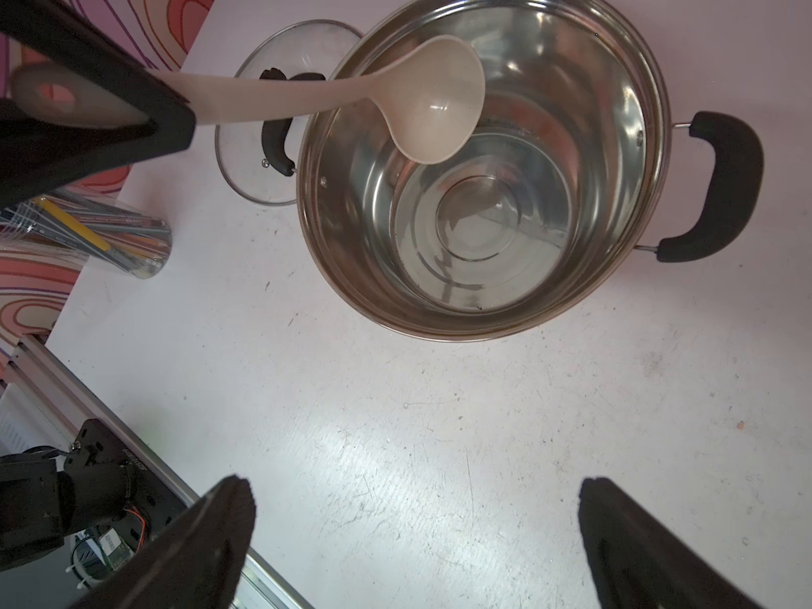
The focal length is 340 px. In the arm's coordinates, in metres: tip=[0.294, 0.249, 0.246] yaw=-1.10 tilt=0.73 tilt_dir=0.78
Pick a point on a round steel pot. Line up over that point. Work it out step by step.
Round steel pot: at (460, 248)
Where the gripper would land: (489, 421)
Gap right in the picture ≈ -0.024 m
Gap up in the picture ≈ 0.162 m
Picture right, in the arm's axes = (cos(yaw), sin(yaw)) = (cos(-1.10), sin(-1.10)) = (0.454, -0.891)
Picture up, in the arm's axes = (-sin(yaw), cos(yaw)) = (0.891, 0.454)
Move = gap right × picture right + gap up × picture up = -0.024 × (0.454, -0.891) + 0.162 × (0.891, 0.454) = (0.133, 0.095) m
Goal = tip + move = (0.294, 0.249) + (0.133, 0.095) = (0.427, 0.344) m
Length of the move = √(0.133² + 0.095²) = 0.163 m
Lined up already (within 0.02 m)? 0.163 ≥ 0.02, so no
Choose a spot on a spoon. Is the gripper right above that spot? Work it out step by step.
Spoon: at (426, 92)
Where the gripper would land: (489, 421)
Gap right in the picture ≈ -0.035 m
Gap up in the picture ≈ 0.252 m
Picture right, in the arm's axes = (cos(yaw), sin(yaw)) = (cos(-1.10), sin(-1.10)) = (0.454, -0.891)
Picture up, in the arm's axes = (-sin(yaw), cos(yaw)) = (0.891, 0.454)
Move = gap right × picture right + gap up × picture up = -0.035 × (0.454, -0.891) + 0.252 × (0.891, 0.454) = (0.209, 0.146) m
Goal = tip + move = (0.294, 0.249) + (0.209, 0.146) = (0.503, 0.395) m
Length of the move = √(0.209² + 0.146²) = 0.255 m
Lined up (within 0.02 m)? 0.255 ≥ 0.02, so no
